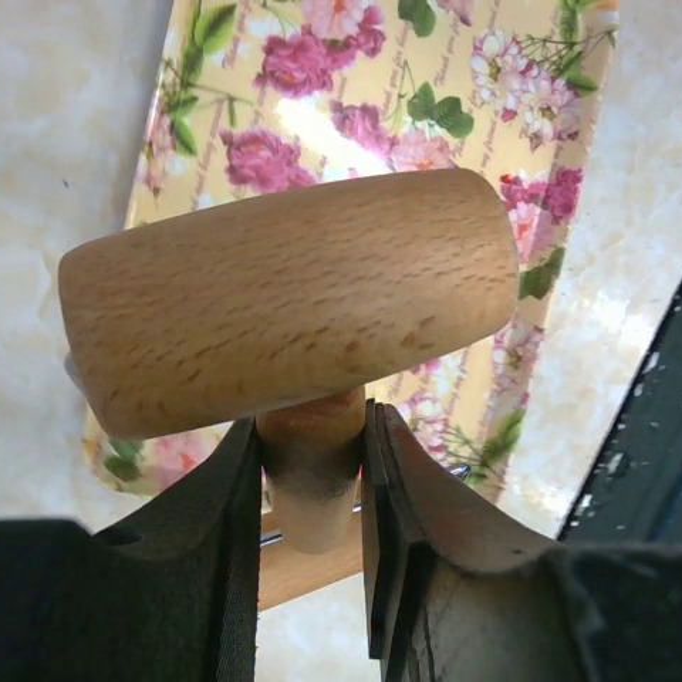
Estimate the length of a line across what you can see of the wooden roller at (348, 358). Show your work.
Actual span ≈ 5.7 cm
Edges: (100, 421), (508, 319)
Span in pixels = √((508 - 100)² + (421 - 319)²) = 421 px
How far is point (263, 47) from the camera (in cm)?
27.5
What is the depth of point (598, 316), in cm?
35.0
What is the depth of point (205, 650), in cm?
6.4
